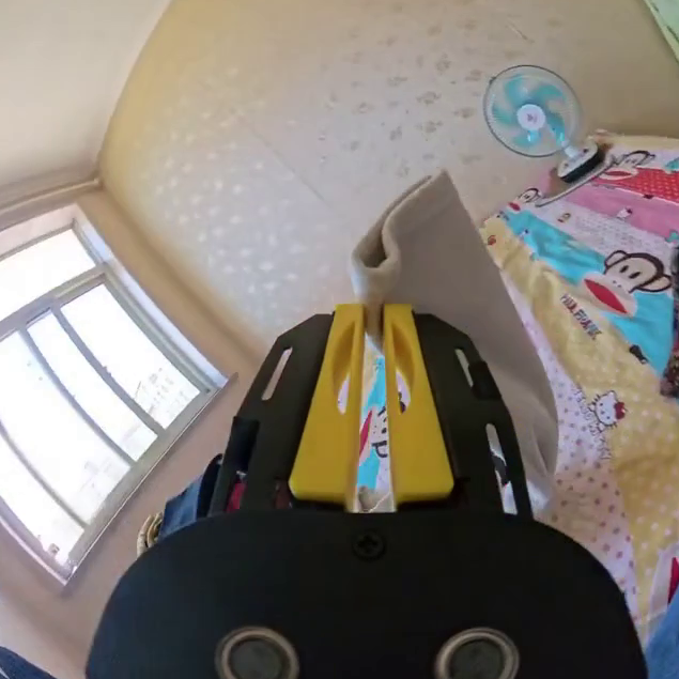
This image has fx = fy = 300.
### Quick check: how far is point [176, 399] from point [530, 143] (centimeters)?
266.3

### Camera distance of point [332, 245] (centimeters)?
167.5

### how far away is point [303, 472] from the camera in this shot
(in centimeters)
6.6

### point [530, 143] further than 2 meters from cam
no

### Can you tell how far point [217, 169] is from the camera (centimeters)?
163.6

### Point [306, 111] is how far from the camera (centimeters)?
130.1

